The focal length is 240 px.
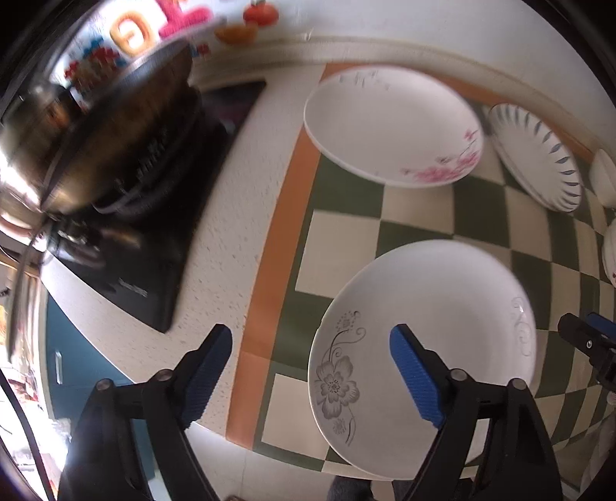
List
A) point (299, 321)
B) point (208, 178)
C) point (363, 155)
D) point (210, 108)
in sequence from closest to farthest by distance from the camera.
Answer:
point (299, 321)
point (363, 155)
point (208, 178)
point (210, 108)

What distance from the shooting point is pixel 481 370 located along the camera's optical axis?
6.90 inches

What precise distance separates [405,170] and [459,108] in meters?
0.156

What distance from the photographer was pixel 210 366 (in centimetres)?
7.8

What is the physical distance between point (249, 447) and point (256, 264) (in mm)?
224

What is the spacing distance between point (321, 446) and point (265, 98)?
514 mm

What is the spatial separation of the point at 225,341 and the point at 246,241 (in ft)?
0.623

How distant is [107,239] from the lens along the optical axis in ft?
1.079

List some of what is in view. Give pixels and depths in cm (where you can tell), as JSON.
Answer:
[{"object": "blue-rayed plate", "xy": [539, 158]}, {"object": "white counter", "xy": [216, 215], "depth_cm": 28.9}, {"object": "dark wok", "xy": [112, 127]}, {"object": "grey flower", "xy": [336, 387]}, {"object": "black cooktop", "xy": [153, 254], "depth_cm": 29.3}]

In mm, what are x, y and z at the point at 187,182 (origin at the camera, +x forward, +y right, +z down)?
(312, -186, -118)

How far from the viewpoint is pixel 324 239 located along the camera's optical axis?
25.5 centimetres

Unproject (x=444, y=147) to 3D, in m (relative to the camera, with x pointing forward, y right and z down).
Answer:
(0.259, 0.186, -0.155)

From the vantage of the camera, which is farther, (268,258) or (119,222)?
(119,222)

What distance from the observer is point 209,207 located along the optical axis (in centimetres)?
29.3

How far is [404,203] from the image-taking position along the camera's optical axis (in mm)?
250

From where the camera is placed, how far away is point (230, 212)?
0.287 metres

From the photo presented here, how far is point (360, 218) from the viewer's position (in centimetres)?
25.4

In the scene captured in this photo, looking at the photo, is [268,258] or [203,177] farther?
[203,177]
